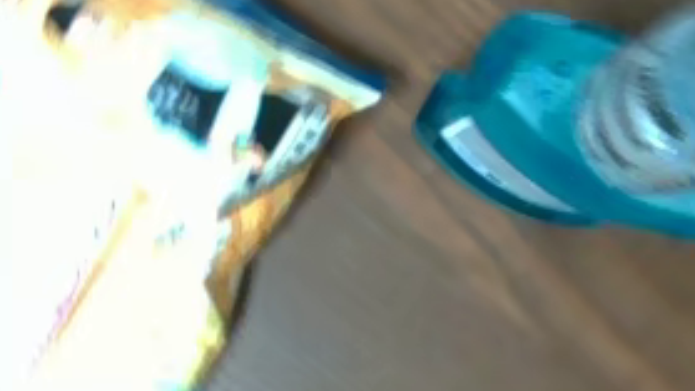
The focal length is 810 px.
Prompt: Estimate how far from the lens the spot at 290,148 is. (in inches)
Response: It's about 10.7 inches away.

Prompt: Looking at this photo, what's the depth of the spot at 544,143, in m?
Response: About 0.178 metres from the camera.

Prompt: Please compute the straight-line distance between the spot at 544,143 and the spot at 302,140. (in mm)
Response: Around 112 millimetres, point to point.

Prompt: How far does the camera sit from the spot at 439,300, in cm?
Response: 31.2 centimetres or so.

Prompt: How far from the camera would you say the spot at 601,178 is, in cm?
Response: It's about 16.7 centimetres away.

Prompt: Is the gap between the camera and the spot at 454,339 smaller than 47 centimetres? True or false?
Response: true

